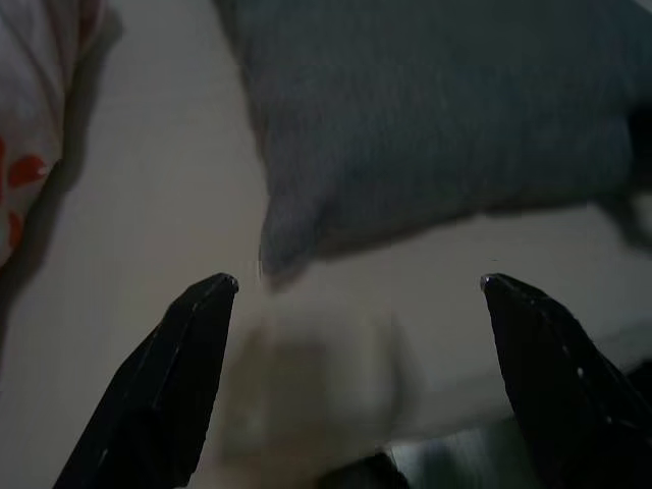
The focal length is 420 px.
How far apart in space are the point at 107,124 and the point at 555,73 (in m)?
0.295

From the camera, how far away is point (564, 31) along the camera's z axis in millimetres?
230

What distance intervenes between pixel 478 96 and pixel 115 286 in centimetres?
23.6

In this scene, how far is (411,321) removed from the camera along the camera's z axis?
249 mm

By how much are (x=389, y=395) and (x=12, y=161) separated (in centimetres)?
23.7

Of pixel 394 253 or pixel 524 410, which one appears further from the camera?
pixel 394 253

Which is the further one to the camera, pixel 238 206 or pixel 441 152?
pixel 238 206

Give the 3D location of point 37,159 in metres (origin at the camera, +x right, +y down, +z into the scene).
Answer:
(-0.160, -0.046, 0.225)

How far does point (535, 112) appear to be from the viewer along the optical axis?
21.4 centimetres

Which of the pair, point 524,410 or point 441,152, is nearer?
point 524,410

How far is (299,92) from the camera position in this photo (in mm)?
205

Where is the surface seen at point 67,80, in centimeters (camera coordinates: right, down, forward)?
(-16.2, -10.0, 25.4)

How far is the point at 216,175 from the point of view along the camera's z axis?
0.952ft

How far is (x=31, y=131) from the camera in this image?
221mm

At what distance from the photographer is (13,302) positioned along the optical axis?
0.249 metres

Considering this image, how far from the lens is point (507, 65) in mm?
217

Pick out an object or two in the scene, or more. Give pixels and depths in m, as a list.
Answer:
- grey pillow (428, 113): 0.200 m
